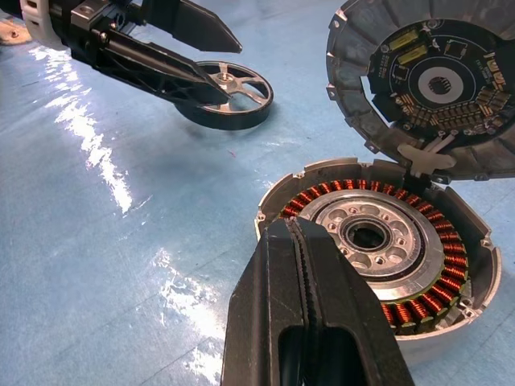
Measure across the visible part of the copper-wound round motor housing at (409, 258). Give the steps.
Physical size: about 9.4 cm
Edge pixels: (303, 169), (478, 316)
Size in pixels = sqrt((478 - 303)^2 + (316 - 169)^2) = 229 px
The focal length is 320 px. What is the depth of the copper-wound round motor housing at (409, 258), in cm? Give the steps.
Depth = focal length * physical size / size in pixels = 320 * 9.4 / 229 = 13.1 cm
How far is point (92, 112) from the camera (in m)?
0.29
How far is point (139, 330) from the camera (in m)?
0.14
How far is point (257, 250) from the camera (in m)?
0.08
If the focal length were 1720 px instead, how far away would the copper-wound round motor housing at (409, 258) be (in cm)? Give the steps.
Depth = focal length * physical size / size in pixels = 1720 * 9.4 / 229 = 70.6 cm
